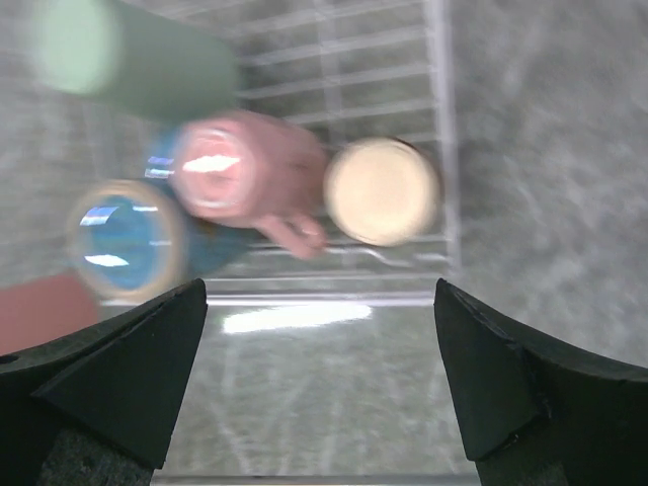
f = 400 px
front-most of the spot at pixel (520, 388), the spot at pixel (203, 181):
the spot at pixel (520, 388)
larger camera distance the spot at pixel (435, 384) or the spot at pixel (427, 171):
the spot at pixel (435, 384)
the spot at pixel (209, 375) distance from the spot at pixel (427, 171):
35.1cm
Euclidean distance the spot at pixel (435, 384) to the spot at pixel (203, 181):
28.9cm
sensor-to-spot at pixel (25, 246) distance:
49.2cm
